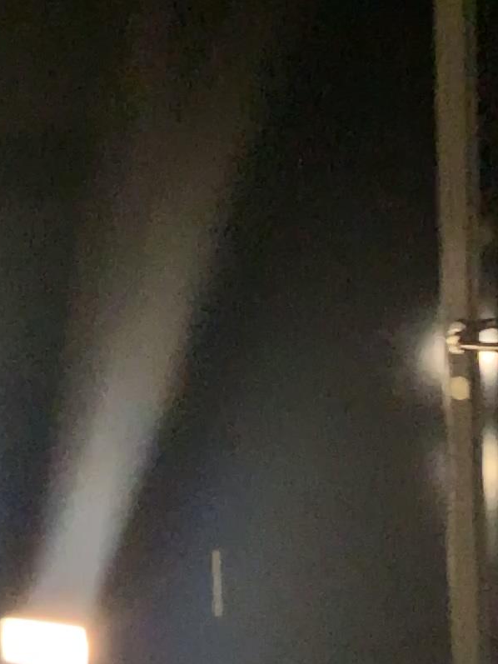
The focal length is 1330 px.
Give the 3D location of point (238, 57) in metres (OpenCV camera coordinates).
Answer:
(-0.02, -0.62, 2.99)

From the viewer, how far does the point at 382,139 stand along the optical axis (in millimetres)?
2849

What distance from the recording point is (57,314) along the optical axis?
3320mm

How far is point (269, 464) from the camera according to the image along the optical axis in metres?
3.14

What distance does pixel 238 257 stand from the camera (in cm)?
307

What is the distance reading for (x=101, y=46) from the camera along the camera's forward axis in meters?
3.10

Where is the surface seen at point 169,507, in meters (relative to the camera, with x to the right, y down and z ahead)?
(-0.19, 0.42, 3.28)

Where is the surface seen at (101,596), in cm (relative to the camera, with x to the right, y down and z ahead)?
(-36, 65, 339)

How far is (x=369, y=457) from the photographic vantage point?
9.87 feet

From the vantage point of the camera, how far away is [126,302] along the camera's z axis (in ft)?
10.6

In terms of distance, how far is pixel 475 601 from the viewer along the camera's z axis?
2931mm

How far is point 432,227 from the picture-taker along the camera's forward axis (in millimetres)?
2818
